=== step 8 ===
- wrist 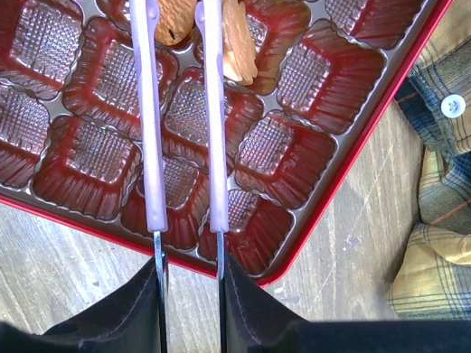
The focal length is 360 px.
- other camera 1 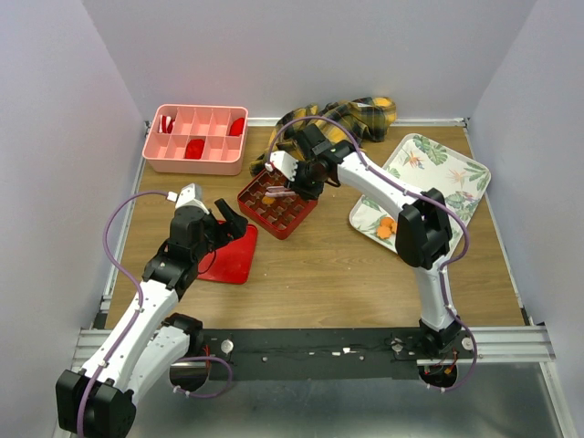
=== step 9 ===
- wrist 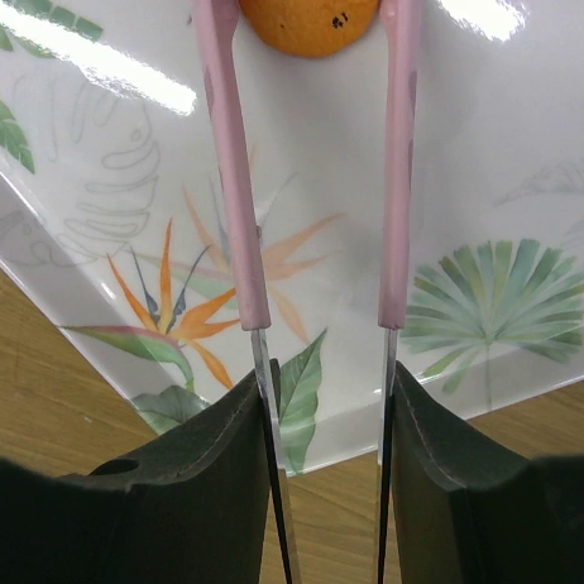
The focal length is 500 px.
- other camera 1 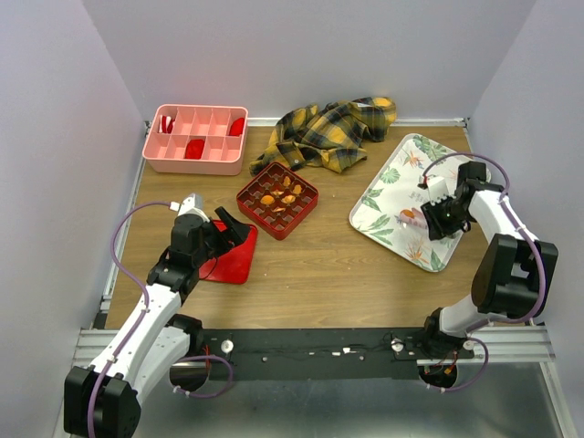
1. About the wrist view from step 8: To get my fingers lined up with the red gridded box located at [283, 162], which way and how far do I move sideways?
Right by 5.3 cm
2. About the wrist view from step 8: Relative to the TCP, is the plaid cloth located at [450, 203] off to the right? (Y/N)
Y
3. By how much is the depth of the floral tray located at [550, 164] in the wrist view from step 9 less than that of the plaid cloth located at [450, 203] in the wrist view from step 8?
7.7 cm
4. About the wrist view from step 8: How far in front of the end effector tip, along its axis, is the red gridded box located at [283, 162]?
8.4 cm
